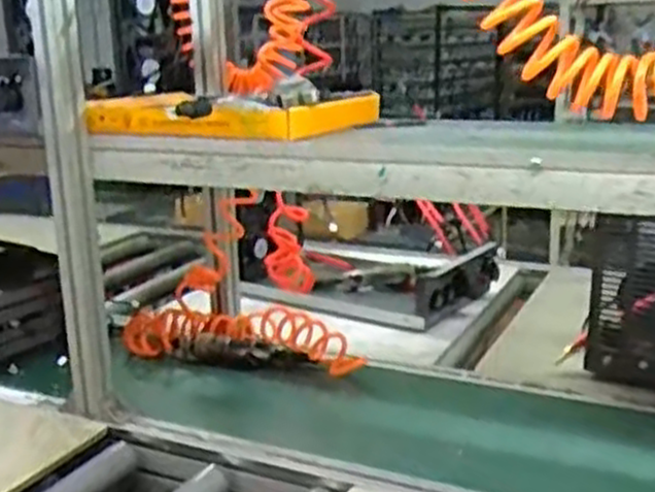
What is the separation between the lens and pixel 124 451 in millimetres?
1108

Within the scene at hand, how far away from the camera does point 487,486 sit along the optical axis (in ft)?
3.40

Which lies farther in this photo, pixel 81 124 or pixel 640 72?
pixel 81 124

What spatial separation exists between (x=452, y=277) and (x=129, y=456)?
68.4 centimetres

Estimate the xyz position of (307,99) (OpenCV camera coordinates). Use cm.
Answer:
(-2.5, -17.9, 99.4)

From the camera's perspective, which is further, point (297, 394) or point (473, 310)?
point (473, 310)

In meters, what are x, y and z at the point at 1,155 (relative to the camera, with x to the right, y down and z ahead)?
(-0.439, -0.122, 1.094)

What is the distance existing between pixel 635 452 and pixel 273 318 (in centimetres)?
58.8

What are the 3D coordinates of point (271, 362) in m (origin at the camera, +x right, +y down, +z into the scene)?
(-0.092, 0.190, 1.325)

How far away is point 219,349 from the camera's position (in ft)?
4.47

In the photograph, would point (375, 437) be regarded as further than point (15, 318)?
No

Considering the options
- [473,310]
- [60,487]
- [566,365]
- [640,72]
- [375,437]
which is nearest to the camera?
[640,72]

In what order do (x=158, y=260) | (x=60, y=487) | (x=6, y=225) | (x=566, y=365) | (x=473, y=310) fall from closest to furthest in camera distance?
(x=60, y=487)
(x=566, y=365)
(x=473, y=310)
(x=158, y=260)
(x=6, y=225)

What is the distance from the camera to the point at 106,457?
1091mm

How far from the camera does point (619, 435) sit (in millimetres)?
1109

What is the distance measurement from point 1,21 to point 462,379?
1241 mm

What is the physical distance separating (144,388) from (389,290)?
57.9cm

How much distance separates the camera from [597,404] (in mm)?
1179

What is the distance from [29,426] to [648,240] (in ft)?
3.07

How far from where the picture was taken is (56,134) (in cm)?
106.6

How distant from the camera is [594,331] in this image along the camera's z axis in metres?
1.27

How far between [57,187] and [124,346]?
0.39 meters

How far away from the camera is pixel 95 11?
1.58 meters
